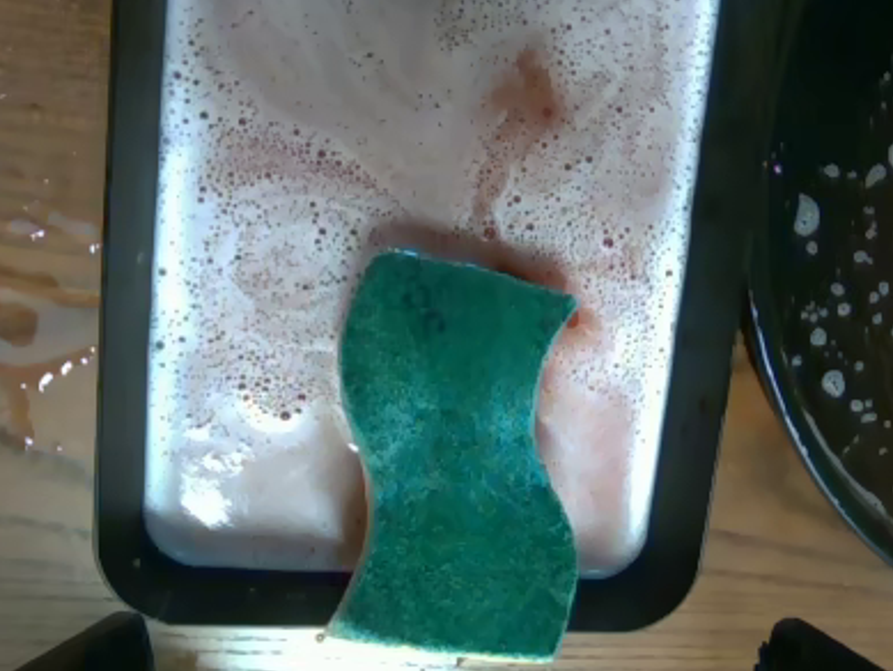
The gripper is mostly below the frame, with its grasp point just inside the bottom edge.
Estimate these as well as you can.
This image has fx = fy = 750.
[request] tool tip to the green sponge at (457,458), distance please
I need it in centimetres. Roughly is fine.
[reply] 13
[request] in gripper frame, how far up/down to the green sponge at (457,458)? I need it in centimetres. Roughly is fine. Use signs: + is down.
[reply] 5
